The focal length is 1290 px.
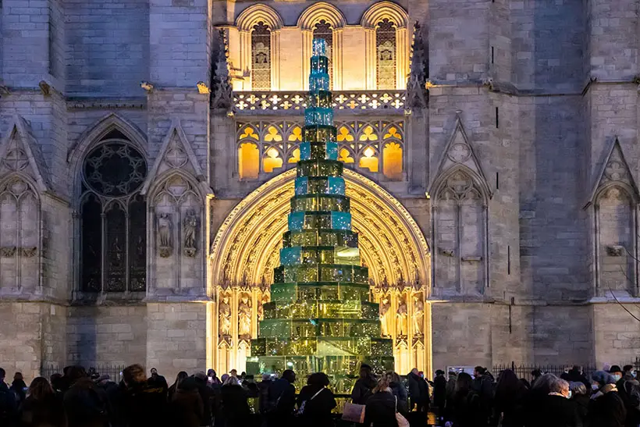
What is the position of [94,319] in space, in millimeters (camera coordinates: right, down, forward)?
(-4858, 2290, 27812)

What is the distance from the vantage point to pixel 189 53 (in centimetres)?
2738

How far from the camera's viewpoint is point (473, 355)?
2619 cm

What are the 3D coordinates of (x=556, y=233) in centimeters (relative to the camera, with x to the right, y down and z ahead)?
(504, 42, 2752)

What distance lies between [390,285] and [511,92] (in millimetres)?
4927

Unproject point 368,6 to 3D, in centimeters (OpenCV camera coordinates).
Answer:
(107, -463, 2884)

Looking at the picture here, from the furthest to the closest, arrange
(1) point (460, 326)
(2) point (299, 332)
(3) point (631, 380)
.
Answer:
(1) point (460, 326) > (2) point (299, 332) > (3) point (631, 380)

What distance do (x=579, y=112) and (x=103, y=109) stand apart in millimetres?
10328

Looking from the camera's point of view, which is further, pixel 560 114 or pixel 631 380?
pixel 560 114

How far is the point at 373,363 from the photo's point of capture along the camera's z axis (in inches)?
730

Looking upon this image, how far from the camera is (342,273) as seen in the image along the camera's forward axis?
739 inches

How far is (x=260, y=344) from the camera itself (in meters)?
18.6

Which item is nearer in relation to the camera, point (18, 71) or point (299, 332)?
point (299, 332)

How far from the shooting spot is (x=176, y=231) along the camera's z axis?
88.3 feet

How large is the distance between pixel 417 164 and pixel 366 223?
1.91 m

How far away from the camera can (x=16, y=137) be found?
87.4ft

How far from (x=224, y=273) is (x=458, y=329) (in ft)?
17.4

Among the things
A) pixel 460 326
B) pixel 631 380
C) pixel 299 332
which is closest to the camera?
pixel 631 380

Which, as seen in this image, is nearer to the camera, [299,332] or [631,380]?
[631,380]

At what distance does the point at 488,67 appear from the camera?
27.1m

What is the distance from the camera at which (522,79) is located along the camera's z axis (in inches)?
1096

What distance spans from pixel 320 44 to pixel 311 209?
3.04 metres

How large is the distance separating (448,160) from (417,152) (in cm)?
116
